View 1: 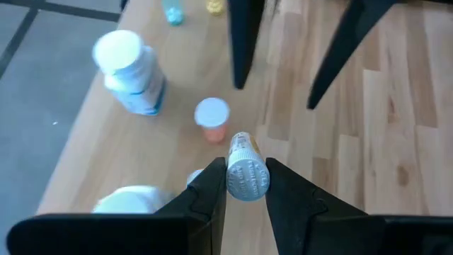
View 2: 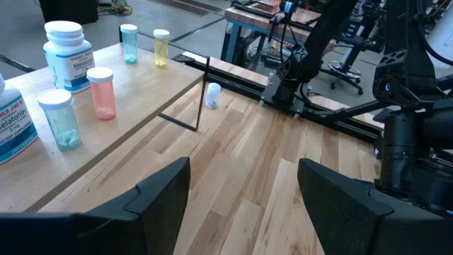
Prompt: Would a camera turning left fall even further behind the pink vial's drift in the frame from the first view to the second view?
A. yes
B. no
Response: B

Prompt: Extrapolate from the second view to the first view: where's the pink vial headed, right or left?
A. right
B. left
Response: A

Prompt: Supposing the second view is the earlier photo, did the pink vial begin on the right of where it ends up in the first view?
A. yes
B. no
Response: B

